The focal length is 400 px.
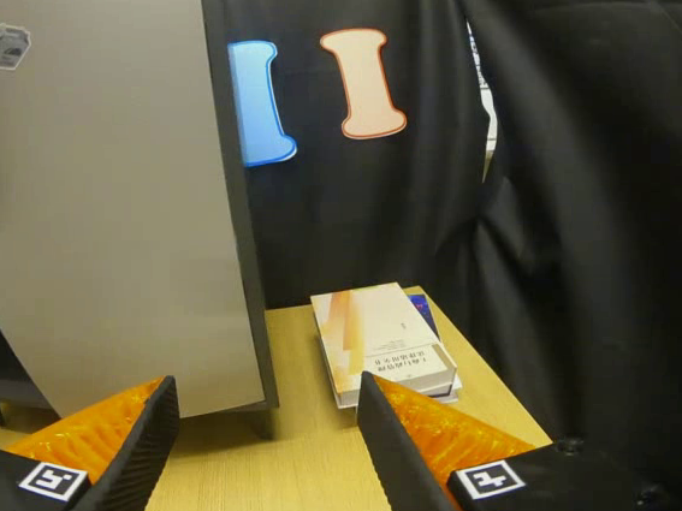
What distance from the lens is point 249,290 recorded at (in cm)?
35.7

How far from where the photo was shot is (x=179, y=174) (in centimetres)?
28.4

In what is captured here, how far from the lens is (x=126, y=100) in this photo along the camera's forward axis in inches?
9.36

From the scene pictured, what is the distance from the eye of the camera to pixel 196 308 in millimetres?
346

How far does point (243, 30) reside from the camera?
0.66 meters

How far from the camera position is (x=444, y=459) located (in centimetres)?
9.0

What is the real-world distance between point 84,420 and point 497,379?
636 millimetres

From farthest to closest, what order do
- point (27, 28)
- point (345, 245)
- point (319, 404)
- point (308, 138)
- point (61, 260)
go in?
point (345, 245) > point (308, 138) > point (319, 404) > point (61, 260) > point (27, 28)

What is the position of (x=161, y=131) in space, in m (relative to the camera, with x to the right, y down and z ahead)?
(-0.140, -0.111, 0.261)

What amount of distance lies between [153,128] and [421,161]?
0.76 m

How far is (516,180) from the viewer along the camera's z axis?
2.806ft

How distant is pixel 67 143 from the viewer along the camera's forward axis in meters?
0.23

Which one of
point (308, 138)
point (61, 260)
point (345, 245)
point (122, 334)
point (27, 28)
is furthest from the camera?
point (345, 245)

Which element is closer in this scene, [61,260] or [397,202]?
[61,260]

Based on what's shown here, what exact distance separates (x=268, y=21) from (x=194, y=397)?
0.82 metres

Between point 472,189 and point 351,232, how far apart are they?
357 millimetres

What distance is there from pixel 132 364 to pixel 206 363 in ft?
0.27

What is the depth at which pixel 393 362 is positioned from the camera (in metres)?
0.51

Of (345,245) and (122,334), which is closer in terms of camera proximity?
(122,334)

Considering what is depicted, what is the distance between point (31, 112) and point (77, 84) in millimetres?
48

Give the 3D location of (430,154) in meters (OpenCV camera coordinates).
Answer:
(0.232, -0.280, 0.911)

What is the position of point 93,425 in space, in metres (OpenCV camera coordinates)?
(-0.075, 0.065, 0.091)

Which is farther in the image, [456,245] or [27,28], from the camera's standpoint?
[456,245]
